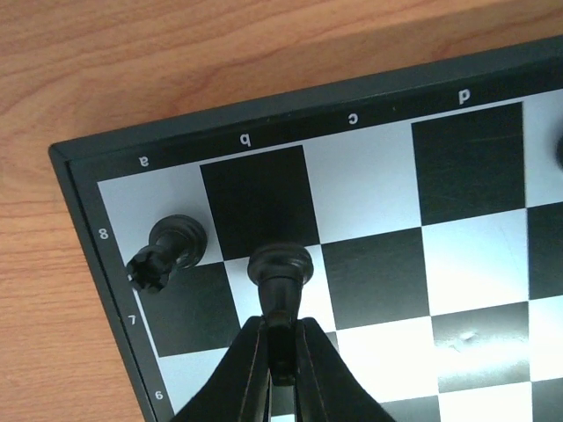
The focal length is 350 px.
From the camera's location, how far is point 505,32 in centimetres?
10.6

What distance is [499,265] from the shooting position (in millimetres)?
108

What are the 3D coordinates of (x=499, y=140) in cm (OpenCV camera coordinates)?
(6.4, -2.1, 9.8)

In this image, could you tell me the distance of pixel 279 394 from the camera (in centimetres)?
12.3

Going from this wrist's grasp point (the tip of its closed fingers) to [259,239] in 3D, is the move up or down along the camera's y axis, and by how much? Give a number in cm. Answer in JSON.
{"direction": "up", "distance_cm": 2.6}

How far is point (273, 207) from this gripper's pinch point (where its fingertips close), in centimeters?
3.8

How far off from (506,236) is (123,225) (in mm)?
120

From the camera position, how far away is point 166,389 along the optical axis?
125 millimetres

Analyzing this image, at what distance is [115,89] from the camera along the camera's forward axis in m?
0.12

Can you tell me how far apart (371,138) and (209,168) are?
49mm

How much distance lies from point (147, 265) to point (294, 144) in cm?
5.2

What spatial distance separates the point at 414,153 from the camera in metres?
0.10

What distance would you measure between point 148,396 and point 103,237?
6.2 cm

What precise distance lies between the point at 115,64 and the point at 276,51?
2.11 inches

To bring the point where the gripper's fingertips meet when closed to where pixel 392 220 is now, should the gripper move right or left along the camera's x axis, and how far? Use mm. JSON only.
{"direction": "right", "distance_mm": 34}

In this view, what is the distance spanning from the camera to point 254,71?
0.367ft

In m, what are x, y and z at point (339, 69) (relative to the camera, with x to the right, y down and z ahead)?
(0.020, -0.046, 0.111)

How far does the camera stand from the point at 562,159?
98 millimetres

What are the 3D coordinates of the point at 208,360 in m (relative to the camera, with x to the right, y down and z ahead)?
(-0.025, 0.053, 0.121)

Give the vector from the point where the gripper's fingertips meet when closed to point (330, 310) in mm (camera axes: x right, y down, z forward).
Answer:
(16, -2, 19)

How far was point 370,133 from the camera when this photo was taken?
0.10 m

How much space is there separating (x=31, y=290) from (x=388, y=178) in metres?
0.14
